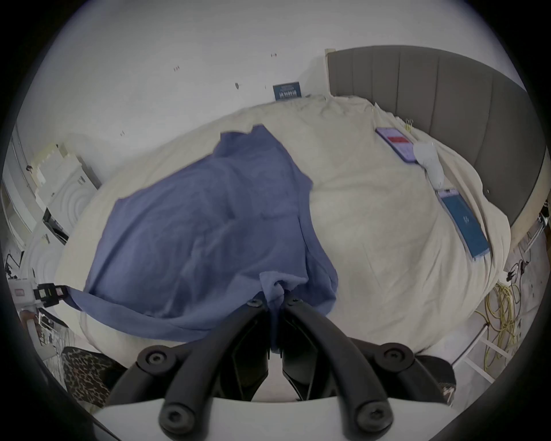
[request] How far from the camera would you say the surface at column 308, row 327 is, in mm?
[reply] Somewhere near 61 mm.
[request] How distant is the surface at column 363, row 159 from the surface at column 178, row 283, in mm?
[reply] Close to 410 mm.
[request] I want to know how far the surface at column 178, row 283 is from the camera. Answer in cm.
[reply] Approximately 20.6 cm.
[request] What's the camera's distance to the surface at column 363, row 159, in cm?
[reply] Somewhere near 29.7 cm.
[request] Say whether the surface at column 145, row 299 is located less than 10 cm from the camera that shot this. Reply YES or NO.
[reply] NO
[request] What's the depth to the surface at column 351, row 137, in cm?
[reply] Roughly 35.6 cm.
